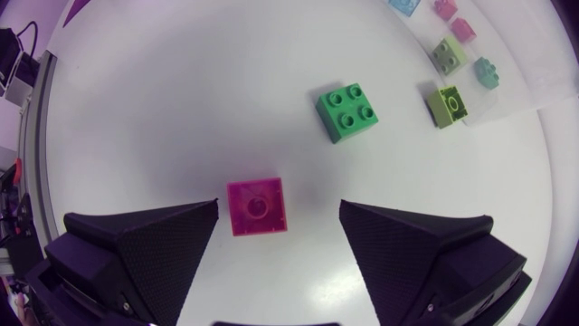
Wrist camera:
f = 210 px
Does a 0.07 m opening suffice to grasp the square red plastic duplo brick at 256,196 across its width? (Y/N)
Answer:
Y
Please tell me the depth of the green brick at 345,109 as seen from the camera. Give it in m. A rough figure will do.
Answer:
~0.13 m
In this picture, how far from the camera is the square red plastic duplo brick at 256,196 in m? A rough figure will do.
Answer:
~0.12 m
